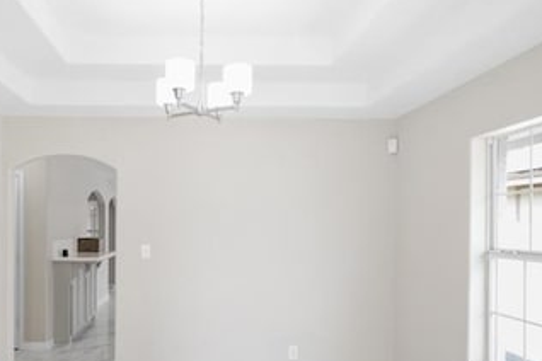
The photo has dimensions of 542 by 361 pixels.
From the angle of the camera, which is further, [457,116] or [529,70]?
[457,116]

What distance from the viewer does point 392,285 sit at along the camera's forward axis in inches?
181

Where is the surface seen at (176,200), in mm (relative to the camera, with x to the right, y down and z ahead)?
(-890, 189, 4368)

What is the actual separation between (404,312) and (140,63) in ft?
9.97

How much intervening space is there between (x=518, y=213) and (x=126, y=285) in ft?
10.1

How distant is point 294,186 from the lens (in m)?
4.54

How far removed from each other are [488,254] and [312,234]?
1.52m

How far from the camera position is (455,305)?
356 cm

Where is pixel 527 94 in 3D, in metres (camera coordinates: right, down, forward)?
(1.36, -0.45, 2.98)

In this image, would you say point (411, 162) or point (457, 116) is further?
point (411, 162)

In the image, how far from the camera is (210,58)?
3665mm

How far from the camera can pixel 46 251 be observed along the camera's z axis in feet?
17.6

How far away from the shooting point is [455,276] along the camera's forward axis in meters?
3.58

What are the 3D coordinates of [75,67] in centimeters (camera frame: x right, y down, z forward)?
(-150, -86, 360)

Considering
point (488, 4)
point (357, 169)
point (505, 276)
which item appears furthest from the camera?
point (357, 169)

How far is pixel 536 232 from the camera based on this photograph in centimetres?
306

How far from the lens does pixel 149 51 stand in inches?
143

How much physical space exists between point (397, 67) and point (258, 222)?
170cm

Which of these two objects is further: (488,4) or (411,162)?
(411,162)

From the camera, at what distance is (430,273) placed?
394 centimetres

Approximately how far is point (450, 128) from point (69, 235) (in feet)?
16.0

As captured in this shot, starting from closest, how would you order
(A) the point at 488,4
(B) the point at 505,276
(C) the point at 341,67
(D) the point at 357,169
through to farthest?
1. (A) the point at 488,4
2. (B) the point at 505,276
3. (C) the point at 341,67
4. (D) the point at 357,169

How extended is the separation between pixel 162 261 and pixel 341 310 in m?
1.71
